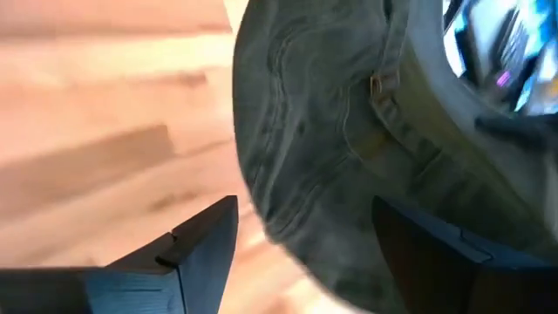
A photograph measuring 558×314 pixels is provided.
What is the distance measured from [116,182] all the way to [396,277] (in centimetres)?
26.7

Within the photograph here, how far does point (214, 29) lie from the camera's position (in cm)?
34.9

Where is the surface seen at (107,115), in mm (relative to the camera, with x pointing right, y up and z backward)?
(-170, 41, -269)

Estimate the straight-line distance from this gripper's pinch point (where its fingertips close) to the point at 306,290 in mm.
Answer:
351

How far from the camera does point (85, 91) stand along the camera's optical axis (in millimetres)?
259

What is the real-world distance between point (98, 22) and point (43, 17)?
1.61 inches

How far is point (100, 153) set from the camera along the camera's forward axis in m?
0.263

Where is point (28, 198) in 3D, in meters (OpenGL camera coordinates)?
(-0.210, -0.033, -0.228)

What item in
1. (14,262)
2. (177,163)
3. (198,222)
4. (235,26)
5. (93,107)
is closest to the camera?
(198,222)

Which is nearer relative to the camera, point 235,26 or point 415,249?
point 415,249

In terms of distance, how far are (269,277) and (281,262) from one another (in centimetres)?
2.5

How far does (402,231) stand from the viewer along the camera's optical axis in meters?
0.085

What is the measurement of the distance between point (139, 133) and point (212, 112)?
0.086m

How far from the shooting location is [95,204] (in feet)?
0.843

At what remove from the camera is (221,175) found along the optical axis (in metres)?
0.340

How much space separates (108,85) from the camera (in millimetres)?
271

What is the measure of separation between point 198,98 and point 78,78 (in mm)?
115

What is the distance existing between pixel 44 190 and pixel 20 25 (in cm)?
13.9

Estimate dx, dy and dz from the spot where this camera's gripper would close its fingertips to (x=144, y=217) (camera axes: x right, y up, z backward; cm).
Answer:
(-15.2, -4.1, -17.3)

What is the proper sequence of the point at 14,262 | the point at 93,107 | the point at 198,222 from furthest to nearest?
the point at 93,107
the point at 14,262
the point at 198,222

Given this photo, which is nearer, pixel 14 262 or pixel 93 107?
pixel 14 262

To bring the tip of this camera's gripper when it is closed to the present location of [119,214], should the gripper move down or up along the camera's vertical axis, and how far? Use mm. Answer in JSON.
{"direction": "down", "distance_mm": 35}

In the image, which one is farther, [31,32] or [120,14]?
[120,14]

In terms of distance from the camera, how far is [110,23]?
0.276m

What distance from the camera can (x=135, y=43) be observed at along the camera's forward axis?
0.950 ft

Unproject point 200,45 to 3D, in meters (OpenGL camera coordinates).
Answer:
(-0.100, 0.134, -0.336)

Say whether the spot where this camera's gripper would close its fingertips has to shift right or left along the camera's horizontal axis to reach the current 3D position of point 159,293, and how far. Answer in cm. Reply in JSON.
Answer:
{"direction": "left", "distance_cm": 3.3}
